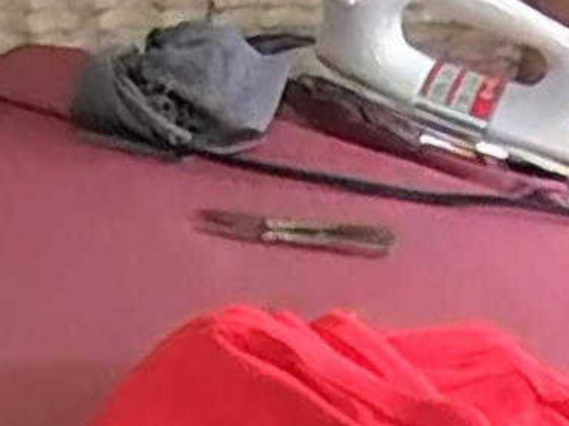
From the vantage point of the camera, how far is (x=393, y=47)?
0.768 meters

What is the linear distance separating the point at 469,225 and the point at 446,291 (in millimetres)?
57

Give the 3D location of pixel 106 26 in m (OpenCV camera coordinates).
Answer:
(-0.130, -0.137, 0.896)

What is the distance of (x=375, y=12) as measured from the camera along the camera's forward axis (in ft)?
2.462

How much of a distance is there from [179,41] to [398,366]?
0.911ft

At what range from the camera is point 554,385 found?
49.8cm

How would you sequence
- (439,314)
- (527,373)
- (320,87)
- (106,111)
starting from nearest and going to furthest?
(527,373)
(439,314)
(106,111)
(320,87)

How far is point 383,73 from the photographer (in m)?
0.771

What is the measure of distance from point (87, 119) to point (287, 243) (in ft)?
0.457

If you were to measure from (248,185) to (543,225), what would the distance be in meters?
0.168

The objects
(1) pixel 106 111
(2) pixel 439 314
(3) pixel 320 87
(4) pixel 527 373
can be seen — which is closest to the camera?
(4) pixel 527 373

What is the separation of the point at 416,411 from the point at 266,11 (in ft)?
1.763

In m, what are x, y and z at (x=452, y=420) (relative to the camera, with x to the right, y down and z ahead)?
(0.061, 0.075, 0.432)

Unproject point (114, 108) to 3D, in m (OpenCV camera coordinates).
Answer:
(-0.093, -0.058, 0.674)

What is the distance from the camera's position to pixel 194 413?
420 mm

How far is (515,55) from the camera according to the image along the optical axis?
101.1 cm

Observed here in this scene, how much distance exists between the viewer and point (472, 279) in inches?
24.65

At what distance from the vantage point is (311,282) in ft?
1.999

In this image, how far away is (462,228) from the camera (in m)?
0.659

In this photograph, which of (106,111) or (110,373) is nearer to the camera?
(110,373)

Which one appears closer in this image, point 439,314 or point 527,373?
point 527,373

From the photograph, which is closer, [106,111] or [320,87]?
[106,111]
